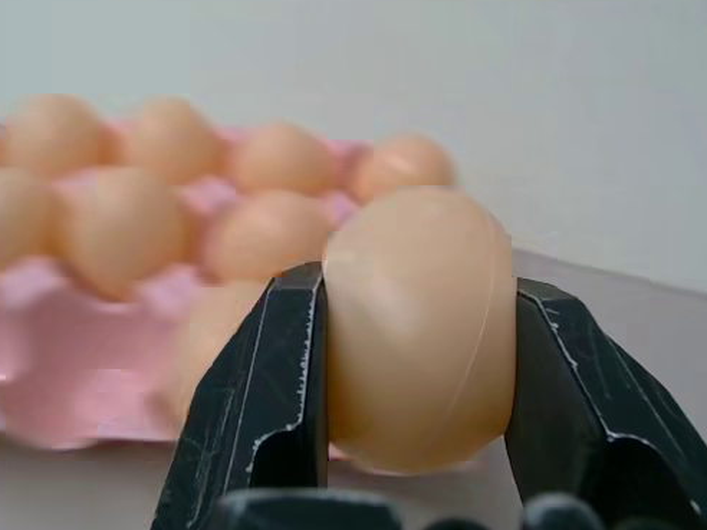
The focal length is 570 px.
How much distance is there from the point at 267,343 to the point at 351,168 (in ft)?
0.543

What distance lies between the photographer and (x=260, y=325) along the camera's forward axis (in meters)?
0.075

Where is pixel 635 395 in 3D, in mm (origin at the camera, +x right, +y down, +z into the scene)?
(33, 15, 66)

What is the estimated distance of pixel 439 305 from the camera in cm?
8.2

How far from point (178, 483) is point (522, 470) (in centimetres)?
4.6

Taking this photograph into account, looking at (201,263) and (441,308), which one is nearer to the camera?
(441,308)

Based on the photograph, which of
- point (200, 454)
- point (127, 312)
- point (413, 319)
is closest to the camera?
point (200, 454)

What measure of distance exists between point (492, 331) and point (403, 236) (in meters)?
0.020

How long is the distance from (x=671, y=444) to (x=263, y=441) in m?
0.045

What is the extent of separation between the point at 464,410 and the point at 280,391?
30 millimetres

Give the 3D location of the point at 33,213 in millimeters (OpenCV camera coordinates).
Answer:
(-105, -17, 188)

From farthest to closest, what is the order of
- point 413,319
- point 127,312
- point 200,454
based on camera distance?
point 127,312 → point 413,319 → point 200,454

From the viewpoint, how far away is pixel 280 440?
2.39 inches

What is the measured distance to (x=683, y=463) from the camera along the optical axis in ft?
0.201

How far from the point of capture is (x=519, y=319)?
0.083 meters

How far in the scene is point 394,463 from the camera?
0.087 metres

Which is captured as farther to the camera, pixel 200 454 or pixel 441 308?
pixel 441 308

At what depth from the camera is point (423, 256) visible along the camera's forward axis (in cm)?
8.6

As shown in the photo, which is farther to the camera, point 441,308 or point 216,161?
point 216,161

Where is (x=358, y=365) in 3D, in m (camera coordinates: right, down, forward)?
(0.001, 0.015, 0.083)

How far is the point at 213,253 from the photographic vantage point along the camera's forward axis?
196 millimetres

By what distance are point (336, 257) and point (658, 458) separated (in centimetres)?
5.3

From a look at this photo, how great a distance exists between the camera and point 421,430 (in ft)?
0.270
